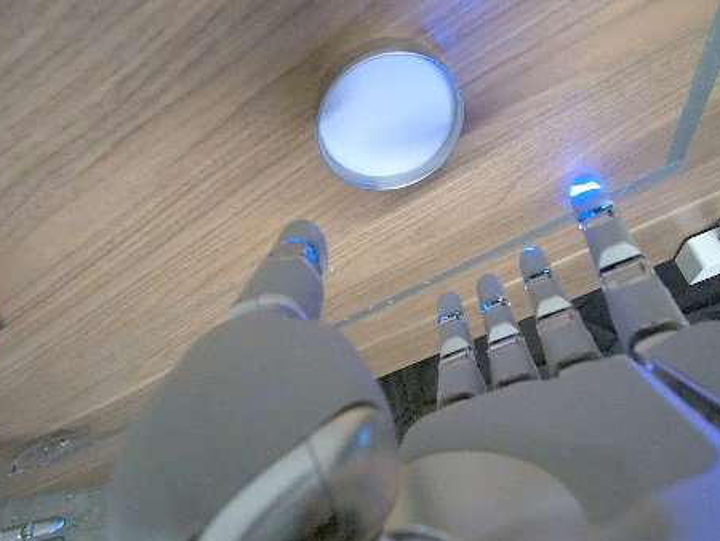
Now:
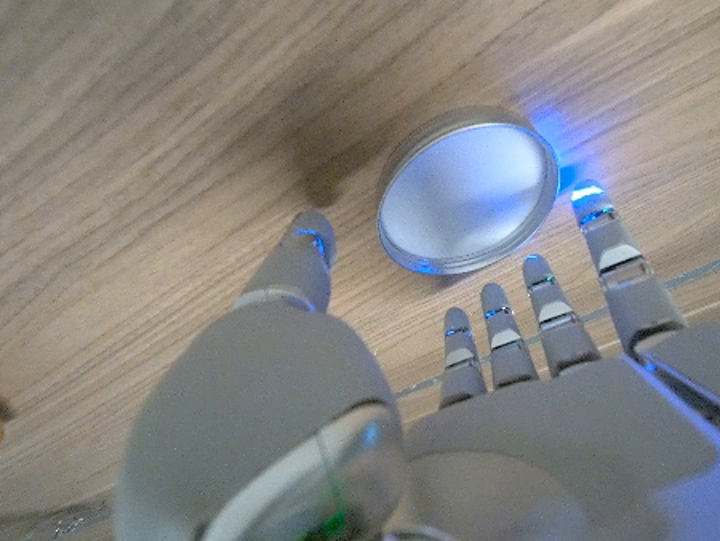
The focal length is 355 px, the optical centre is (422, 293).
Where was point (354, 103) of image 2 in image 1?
[288, 31]
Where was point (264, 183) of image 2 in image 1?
[219, 100]
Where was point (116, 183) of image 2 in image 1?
[92, 96]
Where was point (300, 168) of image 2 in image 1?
[247, 88]
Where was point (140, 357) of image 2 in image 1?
[118, 268]
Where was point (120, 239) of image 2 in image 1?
[97, 149]
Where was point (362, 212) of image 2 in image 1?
[304, 130]
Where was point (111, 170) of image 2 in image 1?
[87, 84]
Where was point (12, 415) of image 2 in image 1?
[0, 325]
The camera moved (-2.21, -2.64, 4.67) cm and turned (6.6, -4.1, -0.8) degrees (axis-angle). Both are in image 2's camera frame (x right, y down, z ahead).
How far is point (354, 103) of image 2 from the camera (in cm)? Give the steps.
Same point in image 1: (288, 31)
Lens distortion: small, but non-square pixels can throw off triangulation
Depth by eye ≈ 12.5 cm
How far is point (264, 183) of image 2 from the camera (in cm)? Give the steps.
Same point in image 1: (219, 100)
Lens distortion: small, but non-square pixels can throw off triangulation
Depth by eye ≈ 14.3 cm
